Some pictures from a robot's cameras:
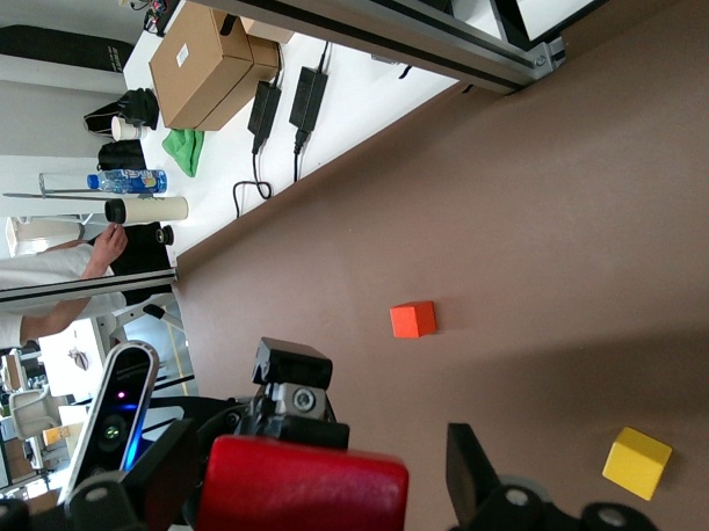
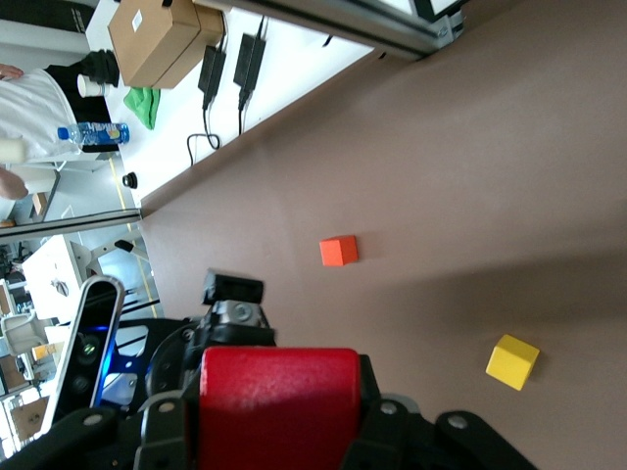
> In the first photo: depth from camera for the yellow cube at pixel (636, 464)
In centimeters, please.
48.9 centimeters
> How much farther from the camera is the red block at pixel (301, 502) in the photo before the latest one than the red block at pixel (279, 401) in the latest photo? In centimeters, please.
2.2 centimeters
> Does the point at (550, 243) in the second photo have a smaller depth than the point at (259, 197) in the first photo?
Yes
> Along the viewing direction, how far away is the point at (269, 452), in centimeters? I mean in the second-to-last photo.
14.5 centimeters
